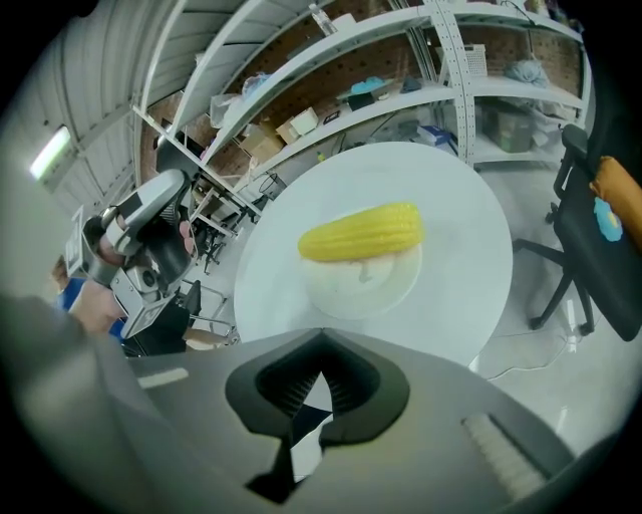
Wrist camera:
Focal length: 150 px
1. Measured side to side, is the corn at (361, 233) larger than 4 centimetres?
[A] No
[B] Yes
[B] Yes
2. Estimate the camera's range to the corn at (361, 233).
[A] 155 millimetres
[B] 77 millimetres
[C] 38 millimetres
[A] 155 millimetres
